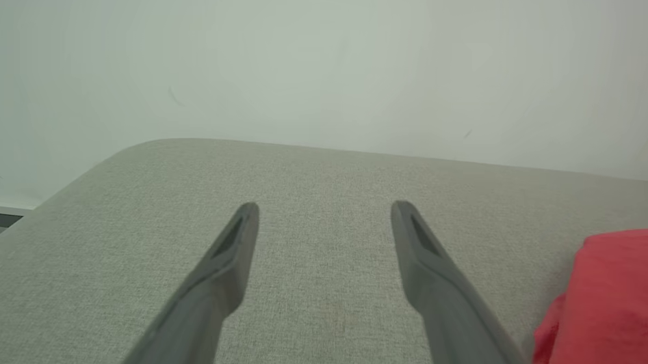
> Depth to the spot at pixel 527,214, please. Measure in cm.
Depth: 37.5cm.
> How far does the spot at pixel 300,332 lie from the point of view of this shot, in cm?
22.5cm from the camera.
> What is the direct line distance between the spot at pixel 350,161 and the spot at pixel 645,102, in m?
~0.653m
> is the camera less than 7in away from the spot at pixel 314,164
Nope
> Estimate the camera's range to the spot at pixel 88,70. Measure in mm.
Looks like 650mm.
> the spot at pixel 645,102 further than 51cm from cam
Yep
